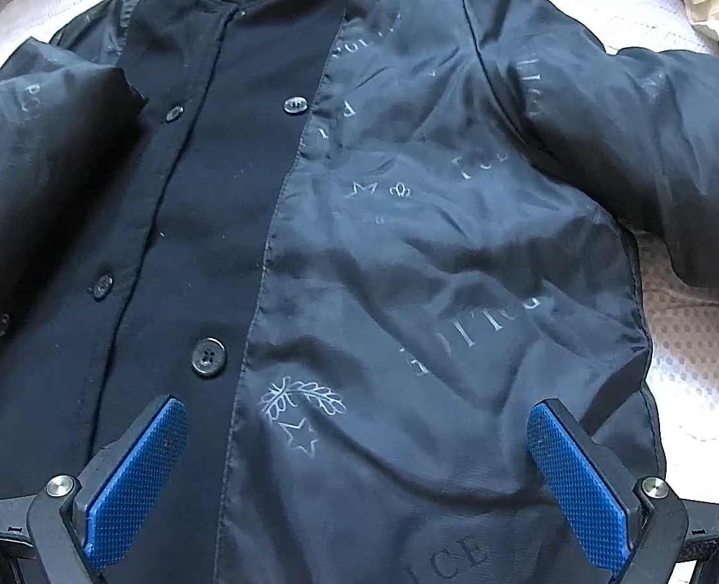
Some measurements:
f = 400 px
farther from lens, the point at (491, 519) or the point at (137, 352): the point at (137, 352)
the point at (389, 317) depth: 13.7 cm
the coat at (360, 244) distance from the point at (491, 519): 10.4 cm
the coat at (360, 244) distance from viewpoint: 15.0 cm
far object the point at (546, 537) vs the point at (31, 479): the point at (31, 479)
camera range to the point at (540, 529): 9.6 cm
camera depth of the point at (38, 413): 13.5 cm
